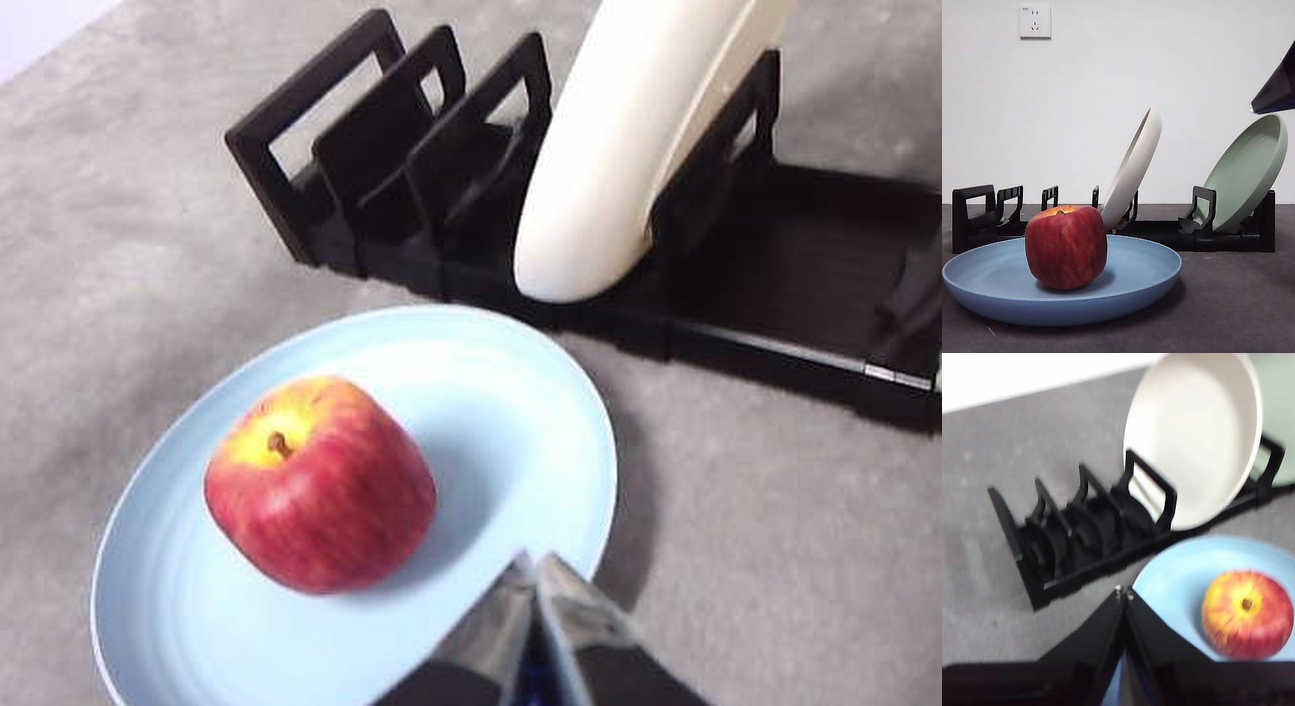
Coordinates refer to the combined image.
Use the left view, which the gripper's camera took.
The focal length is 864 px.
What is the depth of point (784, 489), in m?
0.307
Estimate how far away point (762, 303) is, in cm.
35.7
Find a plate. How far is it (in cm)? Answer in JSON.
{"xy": [485, 437], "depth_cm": 34.6}
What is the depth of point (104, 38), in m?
0.741
